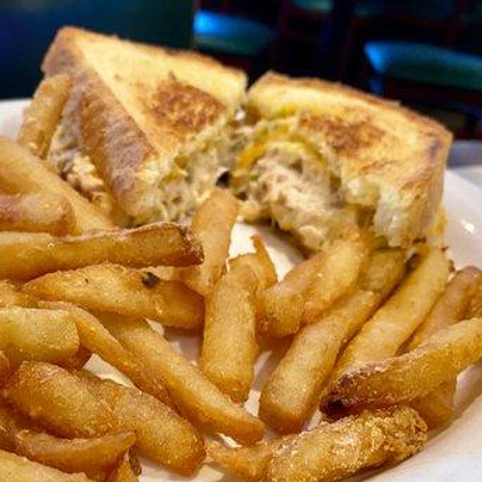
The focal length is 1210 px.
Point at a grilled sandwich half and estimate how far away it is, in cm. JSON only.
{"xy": [338, 163], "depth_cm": 52.6}
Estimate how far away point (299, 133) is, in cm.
54.9
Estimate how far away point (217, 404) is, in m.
0.394
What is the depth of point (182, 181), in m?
0.535
